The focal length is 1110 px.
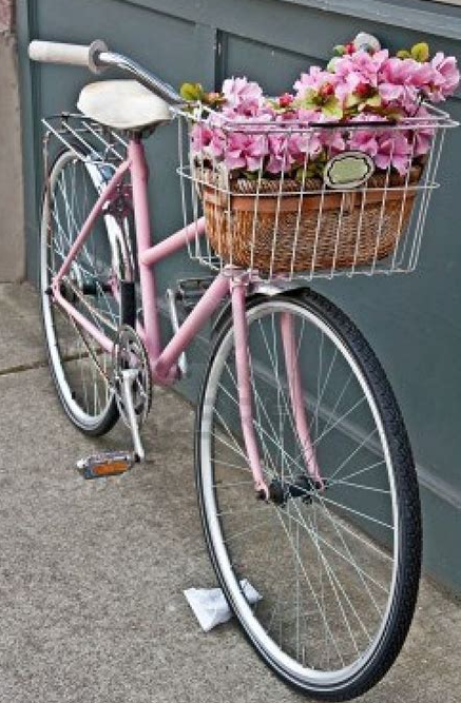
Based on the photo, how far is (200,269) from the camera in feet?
13.0

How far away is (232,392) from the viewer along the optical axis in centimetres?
304

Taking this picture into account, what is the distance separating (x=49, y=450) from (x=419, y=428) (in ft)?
4.61

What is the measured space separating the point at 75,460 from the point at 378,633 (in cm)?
160

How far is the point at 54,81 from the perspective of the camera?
15.7ft

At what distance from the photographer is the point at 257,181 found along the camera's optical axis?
7.32 feet

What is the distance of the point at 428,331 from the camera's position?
121 inches

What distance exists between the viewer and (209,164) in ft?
7.66

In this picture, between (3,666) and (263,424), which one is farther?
(263,424)

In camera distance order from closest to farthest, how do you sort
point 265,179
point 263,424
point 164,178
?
point 265,179 < point 263,424 < point 164,178

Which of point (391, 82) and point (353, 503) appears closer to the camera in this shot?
point (391, 82)

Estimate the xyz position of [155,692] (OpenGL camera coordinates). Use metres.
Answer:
(-0.19, -0.86, -2.79)

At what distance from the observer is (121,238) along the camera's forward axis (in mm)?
3398

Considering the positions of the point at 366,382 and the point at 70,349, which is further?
the point at 70,349

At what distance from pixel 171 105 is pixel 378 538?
4.82 feet

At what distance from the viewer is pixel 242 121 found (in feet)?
7.20

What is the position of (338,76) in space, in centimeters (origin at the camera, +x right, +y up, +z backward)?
(22, 57, -229)

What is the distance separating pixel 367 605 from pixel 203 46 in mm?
1890

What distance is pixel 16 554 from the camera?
131 inches

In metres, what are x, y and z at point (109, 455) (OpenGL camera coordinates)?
(-0.37, -0.31, -3.35)

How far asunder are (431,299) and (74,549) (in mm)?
1305

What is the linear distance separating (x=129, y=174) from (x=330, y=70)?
1106 millimetres

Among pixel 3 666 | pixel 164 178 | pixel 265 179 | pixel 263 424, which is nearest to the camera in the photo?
pixel 265 179
